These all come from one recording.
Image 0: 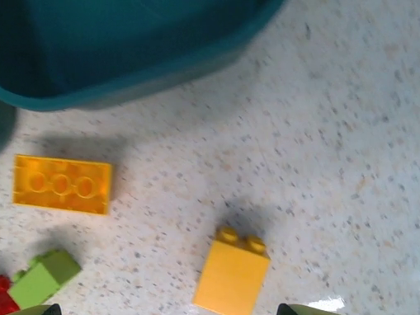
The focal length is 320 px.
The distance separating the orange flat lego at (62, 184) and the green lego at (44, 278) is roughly 58 mm.
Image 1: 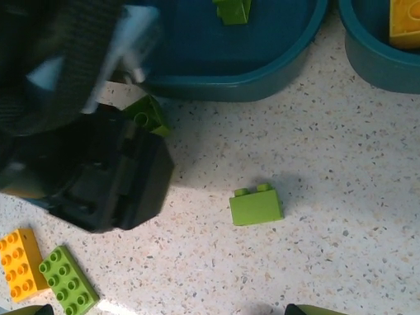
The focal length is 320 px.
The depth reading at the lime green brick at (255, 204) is 214 mm.
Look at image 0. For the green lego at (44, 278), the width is 23 mm.
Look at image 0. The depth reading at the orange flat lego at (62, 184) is 199 mm.
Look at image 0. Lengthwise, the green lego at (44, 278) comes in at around 43 mm.
